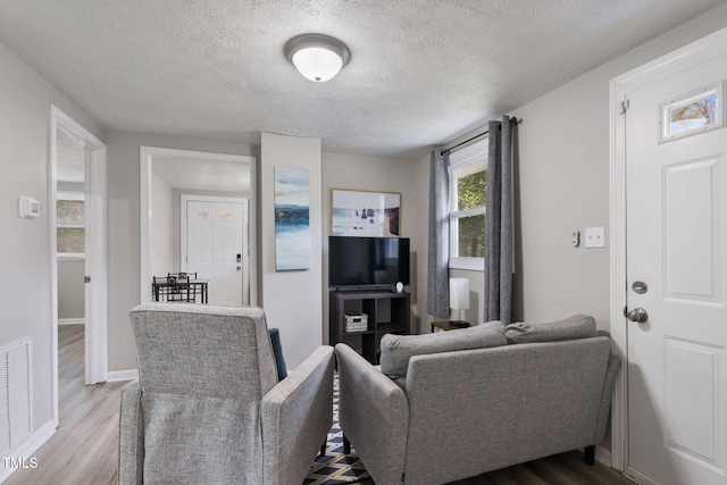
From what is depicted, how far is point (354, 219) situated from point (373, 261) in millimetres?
606

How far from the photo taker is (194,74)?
2.21 meters

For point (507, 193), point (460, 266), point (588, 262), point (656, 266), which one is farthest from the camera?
point (460, 266)

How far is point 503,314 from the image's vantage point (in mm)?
2580

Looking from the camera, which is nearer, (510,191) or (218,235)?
(510,191)

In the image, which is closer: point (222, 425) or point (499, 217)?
point (222, 425)

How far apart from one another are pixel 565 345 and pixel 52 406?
3.26 metres

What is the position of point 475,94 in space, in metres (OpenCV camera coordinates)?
(0.81, -1.07, 2.48)

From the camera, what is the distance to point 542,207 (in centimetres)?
248

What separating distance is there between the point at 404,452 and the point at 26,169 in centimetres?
268

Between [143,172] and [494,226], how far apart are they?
328cm

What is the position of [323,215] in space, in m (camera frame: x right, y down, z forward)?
(-0.46, -0.31, 3.96)

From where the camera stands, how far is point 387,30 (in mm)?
1743

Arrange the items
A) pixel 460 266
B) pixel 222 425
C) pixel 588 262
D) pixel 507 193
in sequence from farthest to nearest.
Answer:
1. pixel 460 266
2. pixel 507 193
3. pixel 588 262
4. pixel 222 425

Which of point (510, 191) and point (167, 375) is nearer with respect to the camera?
point (167, 375)

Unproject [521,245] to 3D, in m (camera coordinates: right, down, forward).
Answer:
(1.22, 0.03, 2.66)

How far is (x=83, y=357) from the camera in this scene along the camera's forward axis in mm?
3873

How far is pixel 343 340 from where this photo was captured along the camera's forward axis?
12.0ft

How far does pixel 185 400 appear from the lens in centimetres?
149

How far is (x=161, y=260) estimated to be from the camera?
5.58m

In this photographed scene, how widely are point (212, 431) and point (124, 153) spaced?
2981mm

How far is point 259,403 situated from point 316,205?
2378mm

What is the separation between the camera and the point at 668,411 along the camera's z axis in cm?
175
